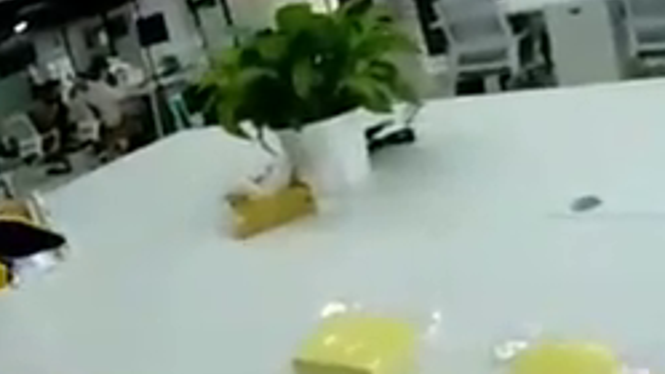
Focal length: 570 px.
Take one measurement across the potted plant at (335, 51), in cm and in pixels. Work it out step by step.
Actual size ≈ 27.7 cm
Edge pixels: (276, 138), (368, 4)
Apparent size = √((368 - 276)² + (138 - 4)²) = 163 px
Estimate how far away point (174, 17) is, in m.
5.548
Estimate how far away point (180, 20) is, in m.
5.555
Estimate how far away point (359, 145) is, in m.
0.970
